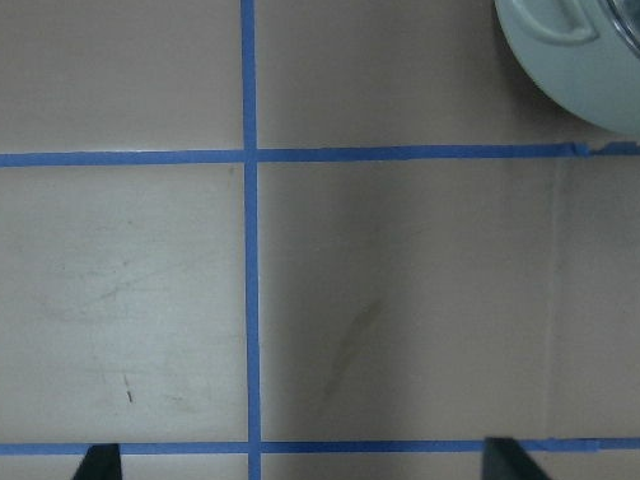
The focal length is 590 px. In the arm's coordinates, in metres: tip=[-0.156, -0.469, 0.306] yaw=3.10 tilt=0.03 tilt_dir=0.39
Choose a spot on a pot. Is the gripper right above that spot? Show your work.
Pot: at (571, 57)
Going straight down, the gripper lands at: (277, 270)
Gap right in the picture ≈ 0.174 m
Gap up in the picture ≈ 0.143 m
Picture right, in the arm's axes = (cos(yaw), sin(yaw)) = (cos(3.10), sin(3.10)) = (-0.999, 0.042)
Picture up, in the arm's axes = (-sin(yaw), cos(yaw)) = (-0.042, -0.999)
Move = gap right · picture right + gap up · picture up = 0.174 · (-0.999, 0.042) + 0.143 · (-0.042, -0.999) = (-0.180, -0.136) m
Target = tip + move = (-0.156, -0.469) + (-0.180, -0.136) = (-0.336, -0.605) m
Length of the move = √((-0.180)² + (-0.136)²) = 0.226 m
Lined up (within 0.02 m)? 0.226 ≥ 0.02, so no
